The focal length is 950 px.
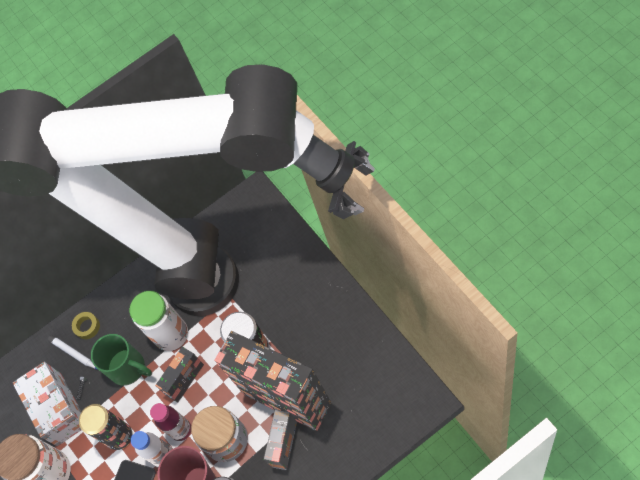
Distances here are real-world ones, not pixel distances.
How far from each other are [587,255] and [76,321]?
1439mm

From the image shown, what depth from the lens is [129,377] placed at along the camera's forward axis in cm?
176.7

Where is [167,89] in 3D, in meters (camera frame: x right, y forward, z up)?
(-0.311, 1.932, 0.307)

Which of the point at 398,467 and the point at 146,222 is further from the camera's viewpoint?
the point at 398,467

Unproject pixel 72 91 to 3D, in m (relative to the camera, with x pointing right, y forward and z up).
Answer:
(-0.817, 3.130, 0.490)

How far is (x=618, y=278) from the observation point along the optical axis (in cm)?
257.4

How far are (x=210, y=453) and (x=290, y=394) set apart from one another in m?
0.224

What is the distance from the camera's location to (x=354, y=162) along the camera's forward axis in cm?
144.4

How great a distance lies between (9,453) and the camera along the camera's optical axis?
5.324 feet

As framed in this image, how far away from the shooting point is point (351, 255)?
223.8 centimetres

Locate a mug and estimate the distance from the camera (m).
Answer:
(114, 356), 1.819 m

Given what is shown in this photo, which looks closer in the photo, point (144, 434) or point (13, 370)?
point (144, 434)

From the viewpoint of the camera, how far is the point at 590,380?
2.472 m

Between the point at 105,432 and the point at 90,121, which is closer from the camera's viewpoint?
the point at 90,121

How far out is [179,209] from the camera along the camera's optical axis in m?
2.278

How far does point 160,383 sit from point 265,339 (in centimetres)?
20.5

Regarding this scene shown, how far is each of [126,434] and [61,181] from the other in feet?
1.763

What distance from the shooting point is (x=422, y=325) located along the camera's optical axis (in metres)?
2.032
